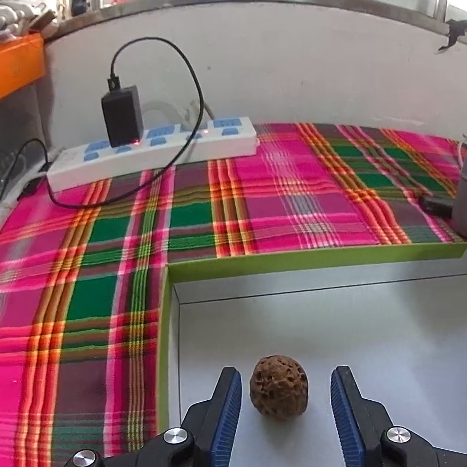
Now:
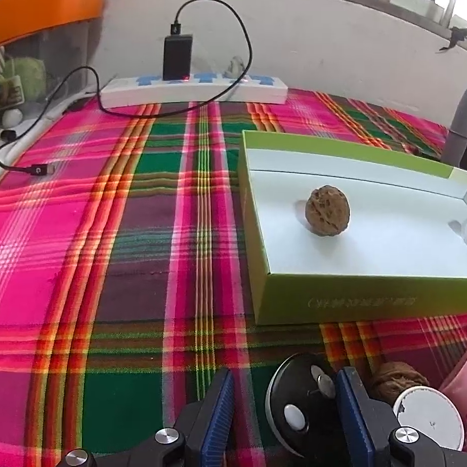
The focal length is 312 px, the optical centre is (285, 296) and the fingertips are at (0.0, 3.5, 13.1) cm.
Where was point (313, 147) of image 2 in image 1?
[269, 265]
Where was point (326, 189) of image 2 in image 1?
[270, 372]
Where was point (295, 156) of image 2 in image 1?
[245, 280]
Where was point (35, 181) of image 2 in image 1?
out of view
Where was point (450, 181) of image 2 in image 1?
[463, 259]
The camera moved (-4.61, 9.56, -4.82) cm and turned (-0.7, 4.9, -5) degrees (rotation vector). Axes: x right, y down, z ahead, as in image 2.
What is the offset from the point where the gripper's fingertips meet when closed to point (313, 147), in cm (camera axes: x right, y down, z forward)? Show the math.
Match in image 1: (269, 265)
Lens distortion: too large to triangulate
Depth by eye ≈ 22.4 cm
Right of the camera ≈ 2.2 cm
Down from the camera ≈ -11.6 cm
Offset = (right, down, depth) - fingertips = (2.2, -11.6, 22.4) - (0.0, 3.5, 13.1) = (2.2, -15.1, 9.3) cm
Between the fingers? no
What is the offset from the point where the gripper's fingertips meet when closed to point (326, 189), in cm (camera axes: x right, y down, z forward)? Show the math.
Match in image 1: (270, 372)
Lens distortion: small
With the camera's turn undone = (270, 372) rotated by (0.7, -4.9, 5) degrees = (237, 366)
Shift in y = 366 - 189 = 177 px
Pixels from centre = 366 - 296 = 70 px
Depth = (focal length · move down - pixels from centre · move ahead) / shift = (312 · 9.56 - 70 · (-4.82)) / 177 = (2982.72 - (-337.4)) / 177 = 3320.12 / 177 = 18.8 cm
Right of the camera ≈ 2.6 cm
Down from the camera ≈ -6.8 cm
Offset = (right, down, depth) - fingertips = (2.6, -6.8, 18.8) - (0.0, 3.5, 13.1) = (2.6, -10.3, 5.7) cm
Between the fingers? no
